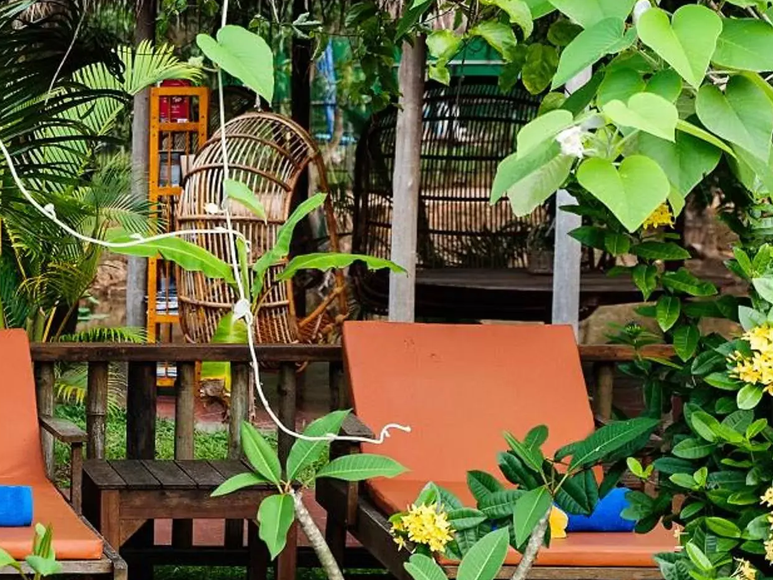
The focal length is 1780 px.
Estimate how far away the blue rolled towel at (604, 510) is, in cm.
513.3
